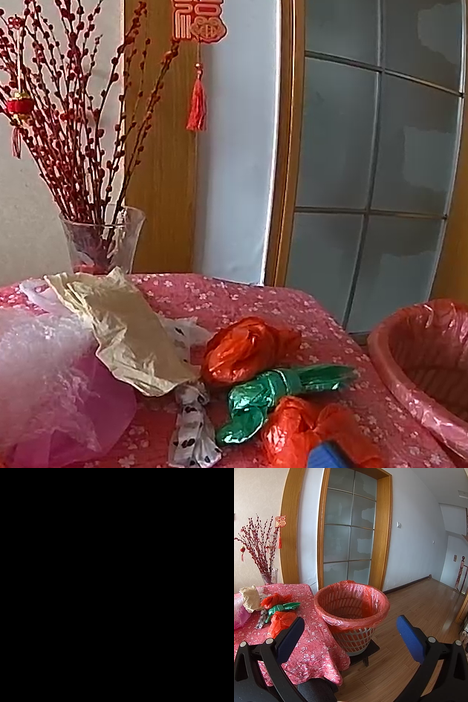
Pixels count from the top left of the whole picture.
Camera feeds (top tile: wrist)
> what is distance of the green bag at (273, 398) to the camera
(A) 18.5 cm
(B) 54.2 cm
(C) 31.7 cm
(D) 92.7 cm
(C)
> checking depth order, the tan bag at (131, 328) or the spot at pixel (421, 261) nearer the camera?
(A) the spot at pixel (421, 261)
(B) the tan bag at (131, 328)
(B)
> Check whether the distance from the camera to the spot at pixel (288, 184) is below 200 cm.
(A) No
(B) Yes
(B)
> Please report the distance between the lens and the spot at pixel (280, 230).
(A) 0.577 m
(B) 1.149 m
(B)
